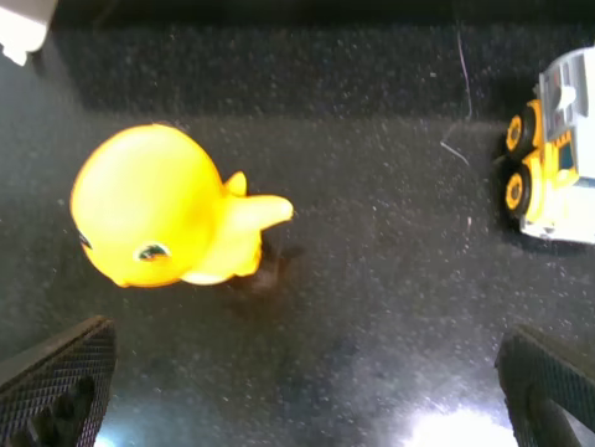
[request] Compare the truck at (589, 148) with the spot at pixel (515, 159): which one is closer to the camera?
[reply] truck at (589, 148)
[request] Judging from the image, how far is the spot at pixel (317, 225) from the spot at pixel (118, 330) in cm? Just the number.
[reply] 15.9
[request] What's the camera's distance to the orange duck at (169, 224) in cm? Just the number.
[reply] 15.4
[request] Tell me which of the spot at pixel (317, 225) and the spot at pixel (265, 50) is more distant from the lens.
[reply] spot at pixel (265, 50)
